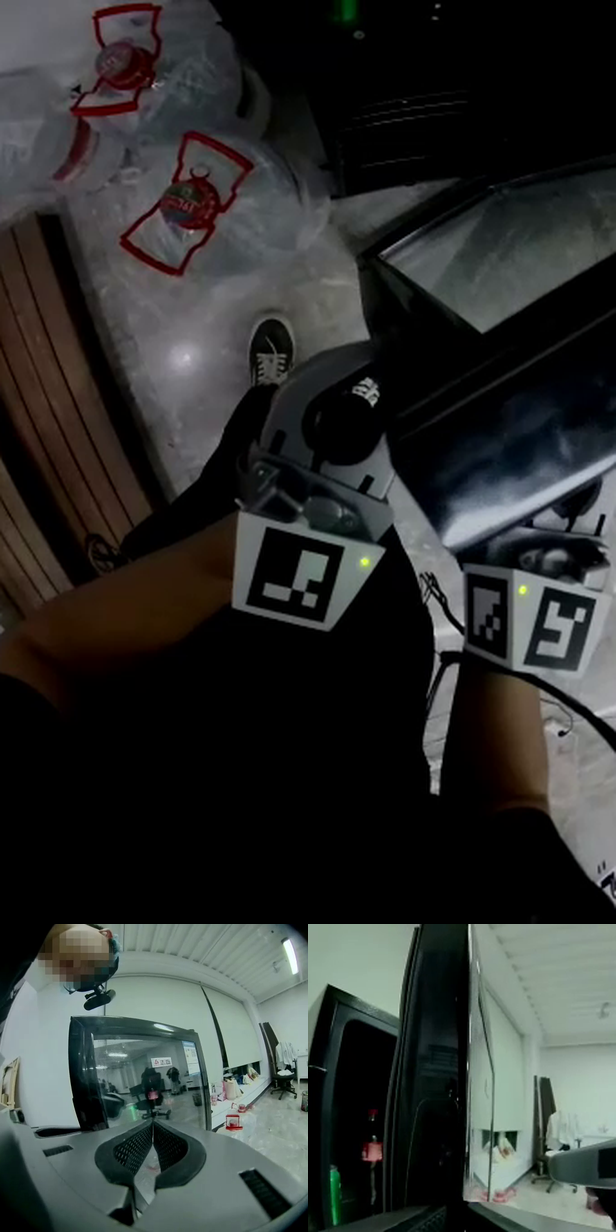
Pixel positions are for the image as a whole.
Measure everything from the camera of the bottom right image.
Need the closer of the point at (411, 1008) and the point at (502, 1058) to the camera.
The point at (411, 1008) is closer to the camera.

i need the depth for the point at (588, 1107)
Roughly 3.74 m.

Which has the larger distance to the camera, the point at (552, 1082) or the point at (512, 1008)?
The point at (552, 1082) is further.

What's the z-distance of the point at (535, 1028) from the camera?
Roughly 4.18 m from the viewpoint.

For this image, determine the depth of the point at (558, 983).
It's about 2.79 m away.

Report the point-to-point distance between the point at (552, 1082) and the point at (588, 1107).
approx 0.96 m

